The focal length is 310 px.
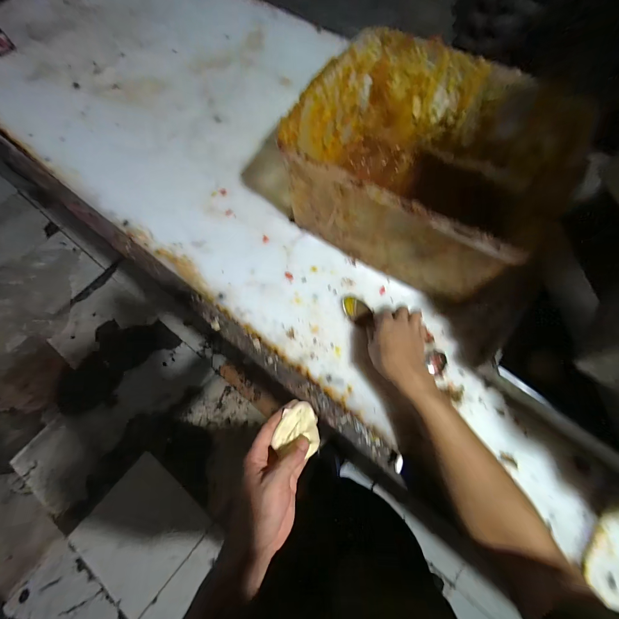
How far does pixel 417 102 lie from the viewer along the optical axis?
55.2 centimetres

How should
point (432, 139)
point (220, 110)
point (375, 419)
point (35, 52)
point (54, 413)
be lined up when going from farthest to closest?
1. point (54, 413)
2. point (35, 52)
3. point (220, 110)
4. point (432, 139)
5. point (375, 419)

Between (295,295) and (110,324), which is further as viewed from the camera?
(110,324)

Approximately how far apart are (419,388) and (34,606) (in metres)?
1.748

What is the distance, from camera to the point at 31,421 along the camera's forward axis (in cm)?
142.9

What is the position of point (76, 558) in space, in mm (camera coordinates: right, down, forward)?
(-915, 979, 1233)

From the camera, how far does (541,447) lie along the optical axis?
1.468 ft

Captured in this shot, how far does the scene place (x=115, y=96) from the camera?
0.741 meters

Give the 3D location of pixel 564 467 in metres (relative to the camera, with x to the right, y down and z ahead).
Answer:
(0.357, 0.221, 0.439)

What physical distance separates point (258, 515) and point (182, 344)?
1.357 m

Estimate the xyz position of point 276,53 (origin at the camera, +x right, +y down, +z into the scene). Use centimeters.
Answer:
(-8.0, -62.8, 77.0)

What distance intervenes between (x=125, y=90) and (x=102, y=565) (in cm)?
163.4

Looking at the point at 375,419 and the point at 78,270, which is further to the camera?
the point at 78,270

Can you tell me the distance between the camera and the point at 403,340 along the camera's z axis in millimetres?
430

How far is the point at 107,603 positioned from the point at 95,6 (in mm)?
1994

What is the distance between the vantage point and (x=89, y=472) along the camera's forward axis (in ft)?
4.414

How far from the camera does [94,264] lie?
5.782 feet

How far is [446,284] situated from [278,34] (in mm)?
785

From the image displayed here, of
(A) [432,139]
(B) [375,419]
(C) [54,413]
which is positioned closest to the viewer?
(B) [375,419]

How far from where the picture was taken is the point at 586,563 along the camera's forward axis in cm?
40.2

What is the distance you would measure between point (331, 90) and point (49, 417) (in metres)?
1.771

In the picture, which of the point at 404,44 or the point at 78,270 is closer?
the point at 404,44

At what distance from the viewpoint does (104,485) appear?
1.324 metres
